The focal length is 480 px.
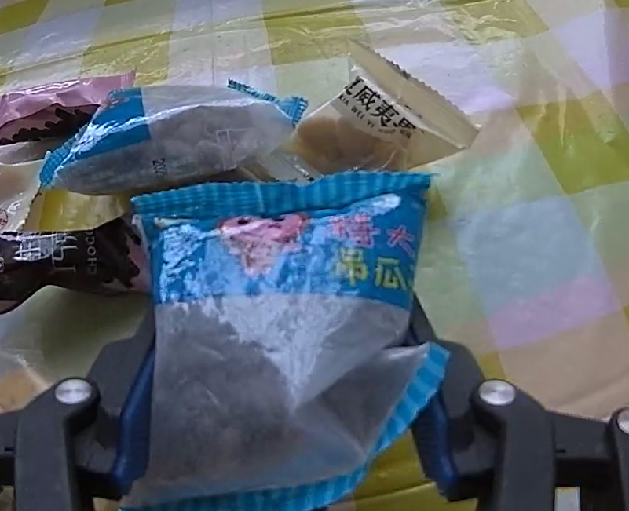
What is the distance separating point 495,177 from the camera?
19.2 centimetres

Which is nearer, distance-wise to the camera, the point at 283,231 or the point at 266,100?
the point at 283,231

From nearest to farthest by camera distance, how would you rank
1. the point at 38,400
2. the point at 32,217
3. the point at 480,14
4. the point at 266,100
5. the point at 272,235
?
1. the point at 38,400
2. the point at 272,235
3. the point at 266,100
4. the point at 32,217
5. the point at 480,14

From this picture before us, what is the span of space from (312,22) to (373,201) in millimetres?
191

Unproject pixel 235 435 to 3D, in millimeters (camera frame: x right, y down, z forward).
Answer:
(-14, 33, 84)

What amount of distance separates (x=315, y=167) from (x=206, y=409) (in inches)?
4.70

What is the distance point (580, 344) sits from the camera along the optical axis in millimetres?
152

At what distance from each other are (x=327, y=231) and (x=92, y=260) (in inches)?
3.51

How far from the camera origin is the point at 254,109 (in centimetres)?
15.2

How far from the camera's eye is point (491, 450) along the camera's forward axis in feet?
0.243

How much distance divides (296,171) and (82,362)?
0.108 meters

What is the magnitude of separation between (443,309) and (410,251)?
0.206 feet

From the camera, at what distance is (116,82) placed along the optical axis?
215mm

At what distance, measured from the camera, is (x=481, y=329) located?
0.518ft

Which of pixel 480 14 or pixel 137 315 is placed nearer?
pixel 137 315

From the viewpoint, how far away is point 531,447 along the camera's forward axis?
0.068 m

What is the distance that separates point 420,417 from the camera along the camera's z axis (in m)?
0.088

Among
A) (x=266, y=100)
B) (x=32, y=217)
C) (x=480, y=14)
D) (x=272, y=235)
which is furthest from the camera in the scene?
(x=480, y=14)

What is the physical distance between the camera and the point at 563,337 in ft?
0.504

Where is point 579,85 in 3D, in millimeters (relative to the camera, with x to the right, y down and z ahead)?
(143, -84, 217)

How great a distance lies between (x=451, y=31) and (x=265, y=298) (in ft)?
0.734

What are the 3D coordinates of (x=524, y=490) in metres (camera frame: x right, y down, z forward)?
(0.031, 0.036, 0.060)
